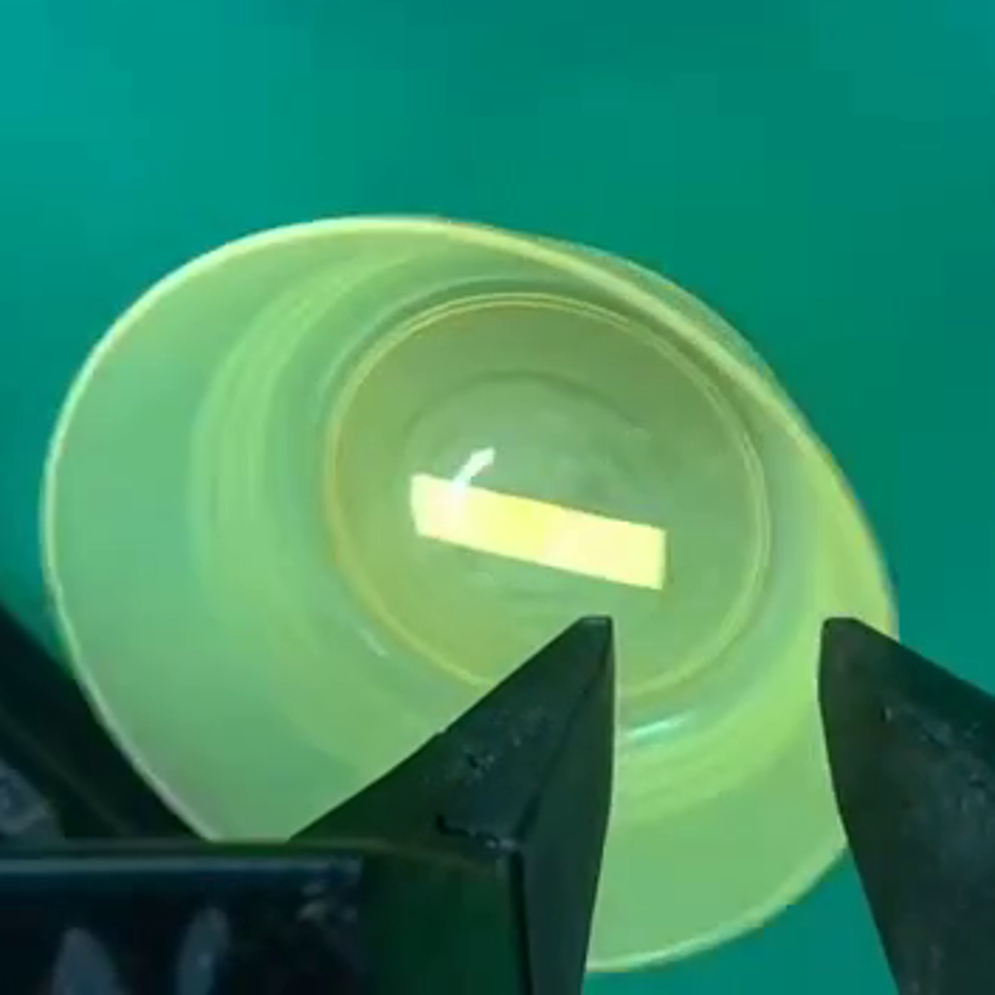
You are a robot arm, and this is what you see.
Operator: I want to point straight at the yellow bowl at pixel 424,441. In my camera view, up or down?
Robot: up
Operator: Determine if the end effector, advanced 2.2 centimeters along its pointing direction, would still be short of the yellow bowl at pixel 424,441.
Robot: yep
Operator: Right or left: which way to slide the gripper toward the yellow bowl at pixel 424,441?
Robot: left
